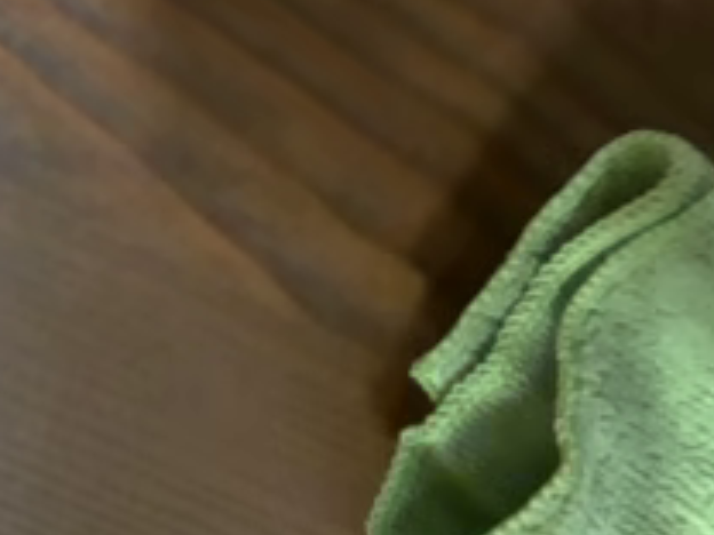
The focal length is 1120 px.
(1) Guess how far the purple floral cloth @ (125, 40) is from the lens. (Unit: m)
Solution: Not in the image
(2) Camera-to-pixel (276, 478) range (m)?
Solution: Around 0.240 m
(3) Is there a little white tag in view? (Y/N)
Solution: N
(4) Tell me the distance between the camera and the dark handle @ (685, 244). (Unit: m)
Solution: Not in this picture
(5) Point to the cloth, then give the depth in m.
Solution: (712, 529), 0.232 m
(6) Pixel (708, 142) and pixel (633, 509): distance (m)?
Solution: Around 0.084 m
